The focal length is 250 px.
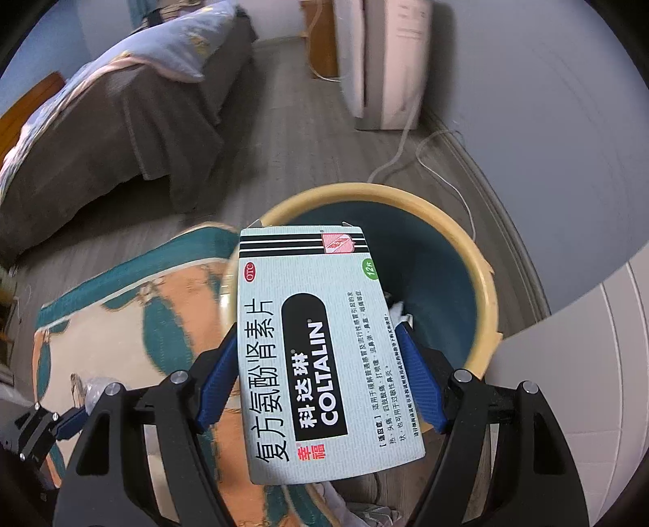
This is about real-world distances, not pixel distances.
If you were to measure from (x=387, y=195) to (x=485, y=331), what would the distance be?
17.6cm

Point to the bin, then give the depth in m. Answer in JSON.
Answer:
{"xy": [484, 292], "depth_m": 0.200}

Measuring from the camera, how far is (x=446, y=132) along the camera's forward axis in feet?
2.135

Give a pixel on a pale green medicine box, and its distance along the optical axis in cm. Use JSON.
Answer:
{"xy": [320, 344], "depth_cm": 9.9}

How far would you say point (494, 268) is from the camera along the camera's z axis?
47.8cm

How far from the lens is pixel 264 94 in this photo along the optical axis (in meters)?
1.032

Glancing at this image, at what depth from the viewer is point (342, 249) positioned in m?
0.131

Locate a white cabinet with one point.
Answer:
(568, 385)

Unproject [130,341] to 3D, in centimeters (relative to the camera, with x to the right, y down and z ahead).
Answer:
(-23.4, 9.3, 22.9)

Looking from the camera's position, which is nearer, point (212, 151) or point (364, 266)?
point (364, 266)

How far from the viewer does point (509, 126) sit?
37.3 centimetres

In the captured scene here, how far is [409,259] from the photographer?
314mm

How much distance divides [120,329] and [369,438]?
321mm

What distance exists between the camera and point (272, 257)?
123mm

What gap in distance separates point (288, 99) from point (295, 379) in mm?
1196

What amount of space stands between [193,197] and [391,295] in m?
0.607

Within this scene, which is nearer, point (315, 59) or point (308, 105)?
point (308, 105)

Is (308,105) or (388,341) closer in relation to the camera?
(388,341)

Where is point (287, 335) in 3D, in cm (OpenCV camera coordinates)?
(-1.4, 2.9, 10.0)

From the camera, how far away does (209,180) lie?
709 mm
